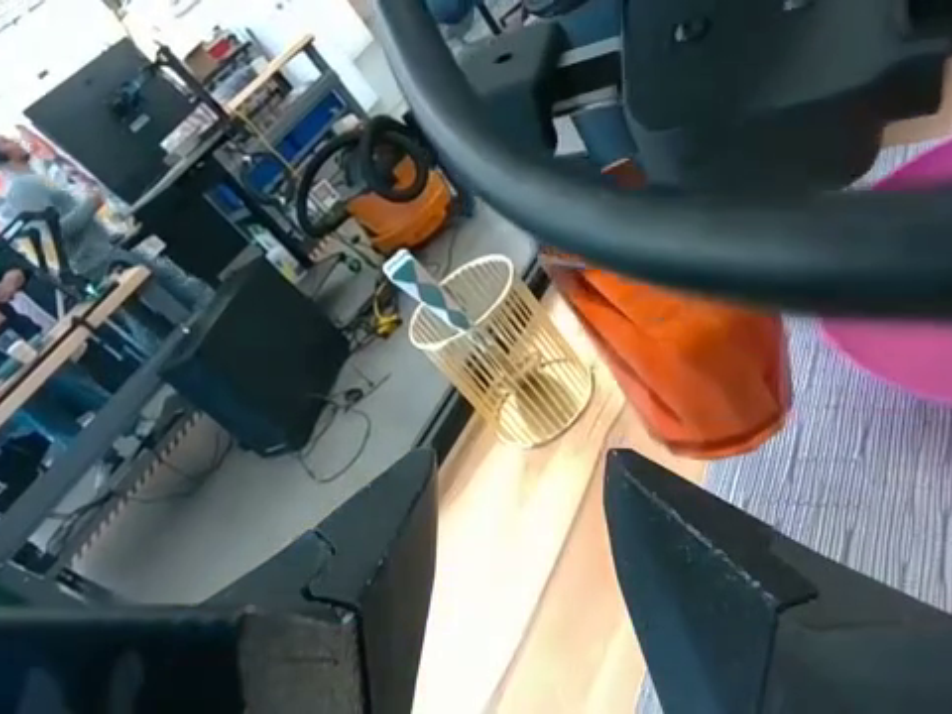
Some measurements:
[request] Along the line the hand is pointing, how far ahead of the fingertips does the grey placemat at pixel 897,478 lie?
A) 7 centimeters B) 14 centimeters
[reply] B) 14 centimeters
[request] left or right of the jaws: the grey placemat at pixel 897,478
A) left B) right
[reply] B) right
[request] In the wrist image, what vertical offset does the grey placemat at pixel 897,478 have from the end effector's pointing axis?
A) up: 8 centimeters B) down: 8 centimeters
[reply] B) down: 8 centimeters
